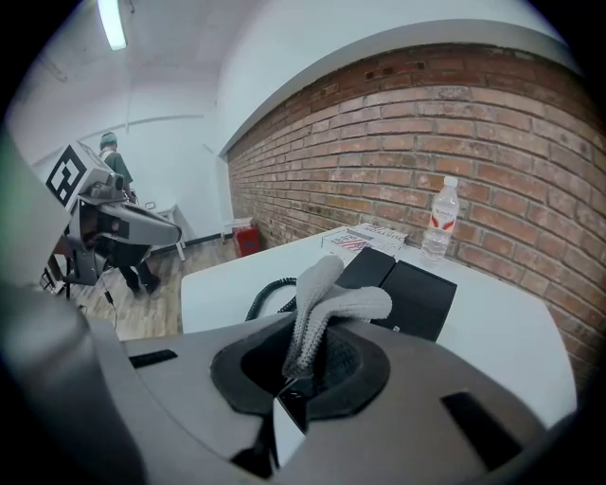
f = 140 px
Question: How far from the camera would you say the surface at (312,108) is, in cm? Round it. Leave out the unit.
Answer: 57

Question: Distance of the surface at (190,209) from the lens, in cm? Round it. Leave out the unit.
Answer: 198

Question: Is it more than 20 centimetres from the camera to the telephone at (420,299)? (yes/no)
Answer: No

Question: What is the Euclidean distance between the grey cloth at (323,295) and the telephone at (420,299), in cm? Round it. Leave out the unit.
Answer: 10

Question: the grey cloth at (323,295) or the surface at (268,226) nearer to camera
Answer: grey cloth at (323,295)

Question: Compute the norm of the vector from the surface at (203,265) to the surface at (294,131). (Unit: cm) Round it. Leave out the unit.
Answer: 182

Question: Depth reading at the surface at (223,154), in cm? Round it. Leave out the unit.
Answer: 193

